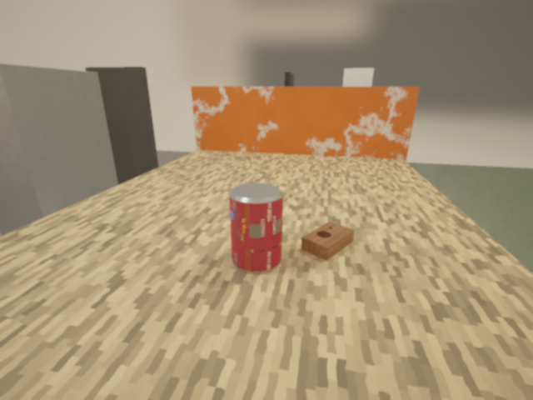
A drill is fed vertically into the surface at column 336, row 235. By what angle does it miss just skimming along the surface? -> 90°
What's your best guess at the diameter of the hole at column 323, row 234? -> 0.024 m
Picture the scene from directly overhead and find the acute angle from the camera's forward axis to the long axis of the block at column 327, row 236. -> 43°
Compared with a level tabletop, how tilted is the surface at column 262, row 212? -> 90°
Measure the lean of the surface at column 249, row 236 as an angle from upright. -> 0°
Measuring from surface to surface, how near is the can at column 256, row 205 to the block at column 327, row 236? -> 0.039 m
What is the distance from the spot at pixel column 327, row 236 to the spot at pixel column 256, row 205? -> 0.168 m
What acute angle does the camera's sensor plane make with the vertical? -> 21°
